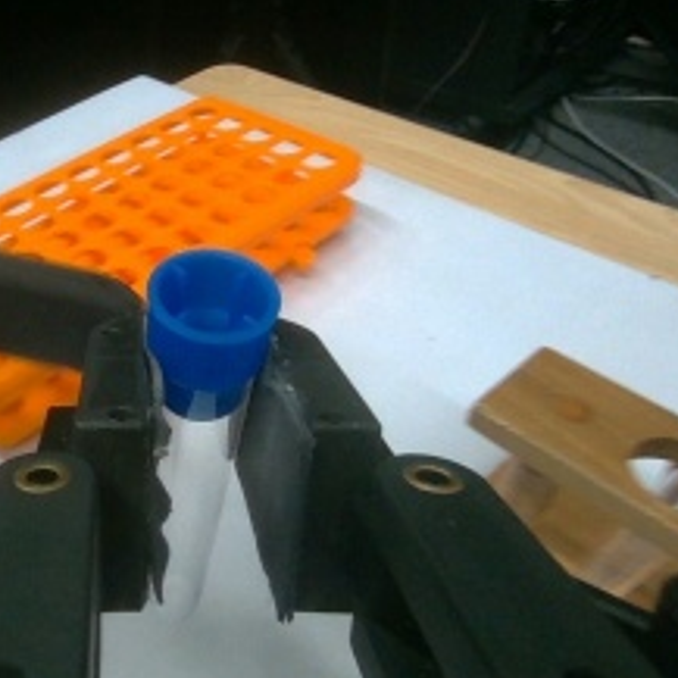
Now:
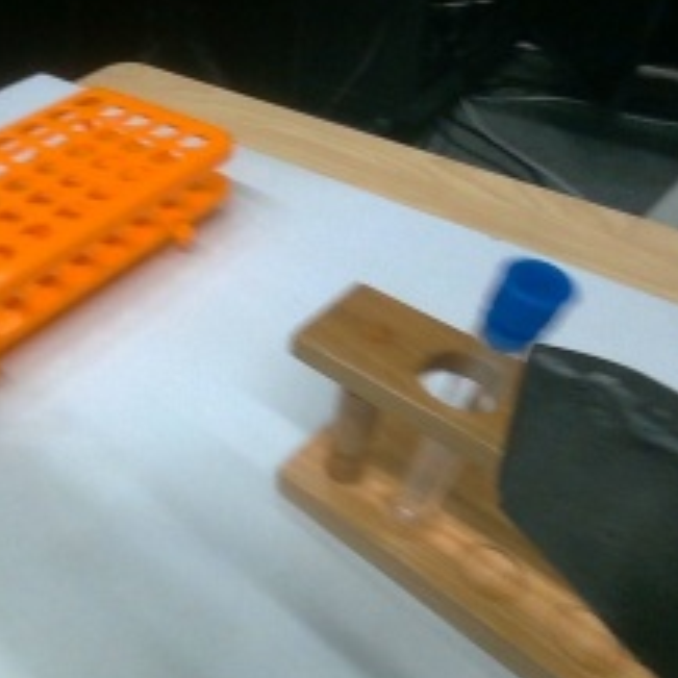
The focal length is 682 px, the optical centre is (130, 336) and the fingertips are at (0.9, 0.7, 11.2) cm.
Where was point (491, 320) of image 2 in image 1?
out of view
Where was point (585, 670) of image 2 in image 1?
out of view
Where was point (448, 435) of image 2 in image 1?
[670, 541]
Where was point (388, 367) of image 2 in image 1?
[590, 451]
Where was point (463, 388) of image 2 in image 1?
[671, 477]
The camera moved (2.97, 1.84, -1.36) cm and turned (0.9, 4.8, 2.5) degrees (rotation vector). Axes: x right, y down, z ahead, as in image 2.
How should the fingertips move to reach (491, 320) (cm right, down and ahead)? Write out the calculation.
Match in image 1: out of view, so can't triangulate
Depth by eye ≈ 16.2 cm
Right of the camera = (x − centre x) × depth / focal length = (491 − 130) × 16.2 / 682 = 8.6 cm
Down from the camera = (y − centre y) × depth / focal length = (320 − 336) × 16.2 / 682 = -0.4 cm
Offset = (right, down, depth) − fingertips = (8.6, -0.4, 16.2) − (0.9, 0.7, 11.2) = (7.7, -1.1, 5.0) cm
Is that point where the fingertips would close? no
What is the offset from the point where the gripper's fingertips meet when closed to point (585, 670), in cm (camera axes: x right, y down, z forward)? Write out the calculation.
Match in image 1: out of view, so can't triangulate
Depth by eye ≈ 19.3 cm
Right of the camera ≈ 13.1 cm
Down from the camera ≈ 9.6 cm
Offset = (right, down, depth) − fingertips = (13.1, 9.6, 19.3) − (0.9, 0.7, 11.2) = (12.2, 8.9, 8.1) cm
Is that point where the fingertips would close? no
